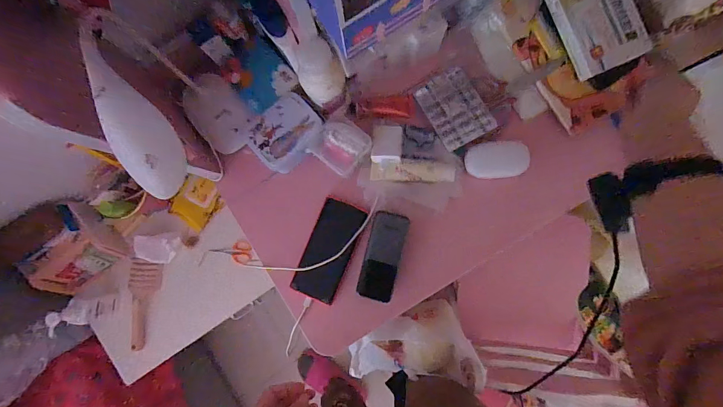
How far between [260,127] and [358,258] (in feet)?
0.818

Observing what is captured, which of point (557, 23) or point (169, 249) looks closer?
point (557, 23)

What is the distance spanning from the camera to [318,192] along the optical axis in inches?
22.19

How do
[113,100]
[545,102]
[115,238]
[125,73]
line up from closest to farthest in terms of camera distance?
1. [113,100]
2. [125,73]
3. [545,102]
4. [115,238]

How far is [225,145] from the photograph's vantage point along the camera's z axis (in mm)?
566

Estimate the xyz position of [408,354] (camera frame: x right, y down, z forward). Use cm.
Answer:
(10.1, 32.2, 74.8)

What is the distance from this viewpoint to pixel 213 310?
2.835ft

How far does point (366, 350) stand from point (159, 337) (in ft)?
1.642

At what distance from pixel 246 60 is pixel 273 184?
0.194 meters

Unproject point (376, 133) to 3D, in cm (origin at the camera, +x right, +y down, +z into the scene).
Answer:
(2.4, -11.1, 55.7)

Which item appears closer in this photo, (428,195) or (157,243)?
(428,195)

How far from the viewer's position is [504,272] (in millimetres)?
813

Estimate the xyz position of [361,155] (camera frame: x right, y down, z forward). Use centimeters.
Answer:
(0.0, -7.0, 50.8)

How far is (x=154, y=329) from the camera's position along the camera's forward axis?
839 mm

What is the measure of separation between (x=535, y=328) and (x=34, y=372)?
1123mm

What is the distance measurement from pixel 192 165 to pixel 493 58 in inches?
19.87

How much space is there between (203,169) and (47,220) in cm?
44.8

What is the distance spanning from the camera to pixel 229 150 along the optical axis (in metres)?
0.569

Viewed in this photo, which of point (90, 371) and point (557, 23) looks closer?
point (557, 23)

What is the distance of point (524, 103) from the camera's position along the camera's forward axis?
0.559 meters

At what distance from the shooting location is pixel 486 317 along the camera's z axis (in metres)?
0.829

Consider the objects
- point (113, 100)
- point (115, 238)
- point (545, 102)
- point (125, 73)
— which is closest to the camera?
point (113, 100)

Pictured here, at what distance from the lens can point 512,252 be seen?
0.806 meters
